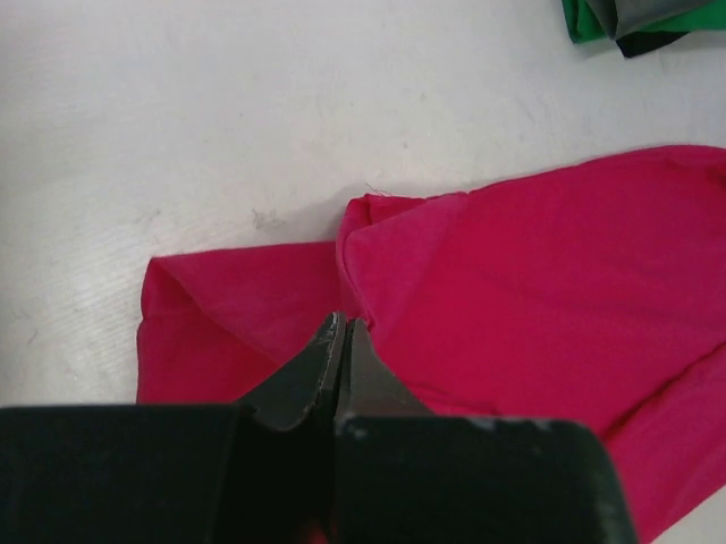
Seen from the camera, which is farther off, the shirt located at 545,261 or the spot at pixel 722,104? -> The spot at pixel 722,104
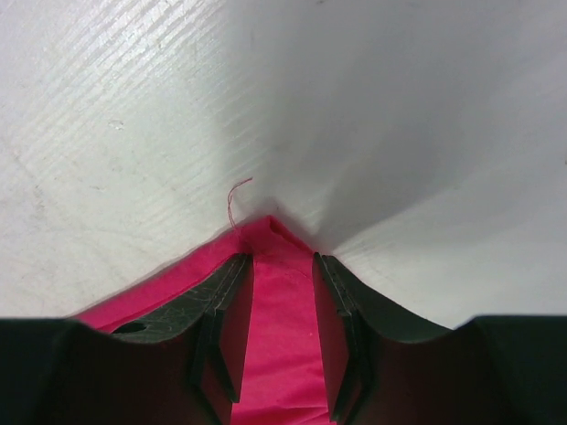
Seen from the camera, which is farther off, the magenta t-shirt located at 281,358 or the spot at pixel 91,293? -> The magenta t-shirt located at 281,358
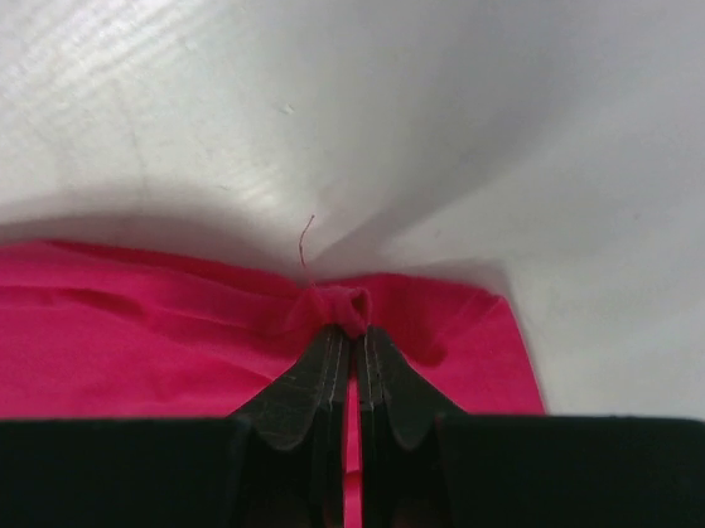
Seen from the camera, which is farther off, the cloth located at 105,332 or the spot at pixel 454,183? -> The cloth located at 105,332
